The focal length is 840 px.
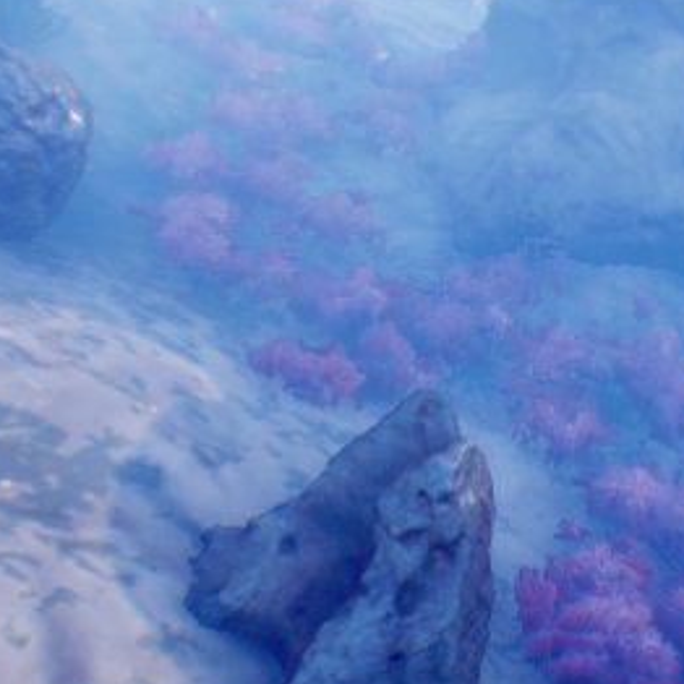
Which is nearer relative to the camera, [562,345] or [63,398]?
[63,398]

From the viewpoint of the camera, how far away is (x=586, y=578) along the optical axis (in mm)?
8069

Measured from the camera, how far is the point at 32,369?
7.66 meters

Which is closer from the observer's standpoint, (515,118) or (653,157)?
(653,157)

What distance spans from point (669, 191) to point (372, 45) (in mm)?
8106

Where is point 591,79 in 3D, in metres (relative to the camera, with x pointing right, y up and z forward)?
(4.51, 4.76, 14.16)

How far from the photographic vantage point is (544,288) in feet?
44.7

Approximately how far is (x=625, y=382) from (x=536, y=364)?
1.34m

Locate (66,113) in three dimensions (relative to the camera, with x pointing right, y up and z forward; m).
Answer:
(-3.10, 2.72, 10.38)

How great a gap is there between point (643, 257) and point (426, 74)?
6.59 metres

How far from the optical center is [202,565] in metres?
6.43

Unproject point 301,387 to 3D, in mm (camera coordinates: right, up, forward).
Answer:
(-407, -521, 10827)

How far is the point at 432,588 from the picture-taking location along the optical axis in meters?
5.55

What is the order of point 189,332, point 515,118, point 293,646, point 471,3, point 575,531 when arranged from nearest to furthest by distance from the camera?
point 293,646, point 575,531, point 189,332, point 515,118, point 471,3

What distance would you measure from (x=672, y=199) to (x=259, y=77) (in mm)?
8791

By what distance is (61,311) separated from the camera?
9.00 metres

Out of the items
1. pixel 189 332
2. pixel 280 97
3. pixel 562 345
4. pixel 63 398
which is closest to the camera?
pixel 63 398

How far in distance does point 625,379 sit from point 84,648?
28.6 ft

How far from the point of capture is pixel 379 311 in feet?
42.2

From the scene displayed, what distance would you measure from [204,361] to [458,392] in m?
3.75

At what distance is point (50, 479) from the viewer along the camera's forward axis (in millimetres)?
6516

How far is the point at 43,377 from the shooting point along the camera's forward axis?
7625 millimetres

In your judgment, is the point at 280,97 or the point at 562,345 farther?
the point at 280,97
